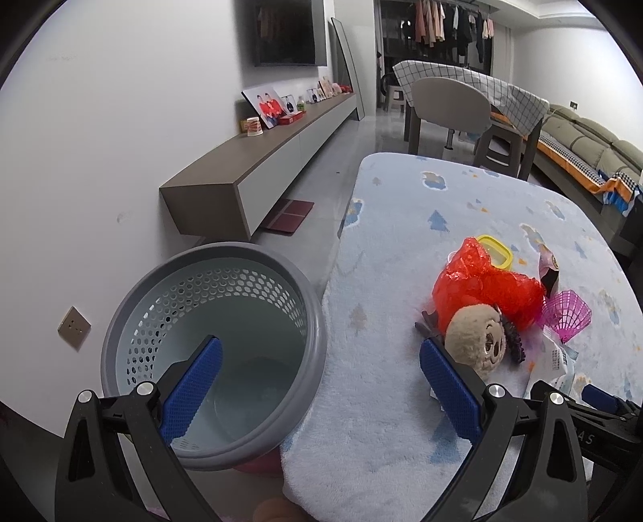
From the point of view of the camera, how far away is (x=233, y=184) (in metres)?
0.604

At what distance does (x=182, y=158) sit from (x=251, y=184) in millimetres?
332

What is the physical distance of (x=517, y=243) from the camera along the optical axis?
306 mm

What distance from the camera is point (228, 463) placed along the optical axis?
0.131 m

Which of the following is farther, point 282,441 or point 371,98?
point 371,98

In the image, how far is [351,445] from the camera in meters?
0.154

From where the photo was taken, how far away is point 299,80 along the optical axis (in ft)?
4.982

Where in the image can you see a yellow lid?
(496, 251)

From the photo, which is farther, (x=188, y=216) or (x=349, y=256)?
(x=188, y=216)

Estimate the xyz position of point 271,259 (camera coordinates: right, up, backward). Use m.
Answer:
(-0.057, 0.010, -0.273)

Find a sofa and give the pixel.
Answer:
(583, 141)

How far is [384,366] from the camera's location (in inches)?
7.93

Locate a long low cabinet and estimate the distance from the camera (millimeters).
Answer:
[257,169], 707 millimeters

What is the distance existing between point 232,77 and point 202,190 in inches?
27.01

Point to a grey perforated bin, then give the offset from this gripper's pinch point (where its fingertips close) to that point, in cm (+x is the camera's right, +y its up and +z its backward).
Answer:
[225, 329], offset (-15.8, -6.6, -24.5)

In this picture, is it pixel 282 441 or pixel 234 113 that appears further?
pixel 234 113

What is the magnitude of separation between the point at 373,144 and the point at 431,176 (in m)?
1.776

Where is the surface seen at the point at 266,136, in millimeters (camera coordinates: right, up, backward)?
(-236, 559, -919)

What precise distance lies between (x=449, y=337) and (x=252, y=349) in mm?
343

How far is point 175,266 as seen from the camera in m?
0.290

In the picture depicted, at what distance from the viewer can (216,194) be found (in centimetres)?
63.6
